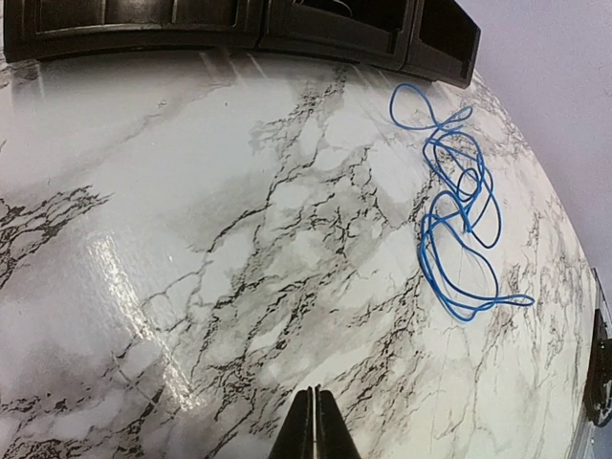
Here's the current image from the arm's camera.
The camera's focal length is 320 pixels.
Q: lateral offset of the black tray at (x=239, y=38) from the end effector's fingertips. Measure in meters.
Left 0.037 m
How far into the scene is the black tray at (x=239, y=38), counting from the camera in meters?
0.137 m
What's the approach-axis offset to the marble at (x=459, y=220) from the fingertips in meters?
0.143 m
Tell me the sideways offset of the marble at (x=459, y=220) relative to the end effector. Measure in meters.
Right 0.107 m
in the cam frame, jaws up or down toward the black tray at (x=239, y=38)
Up
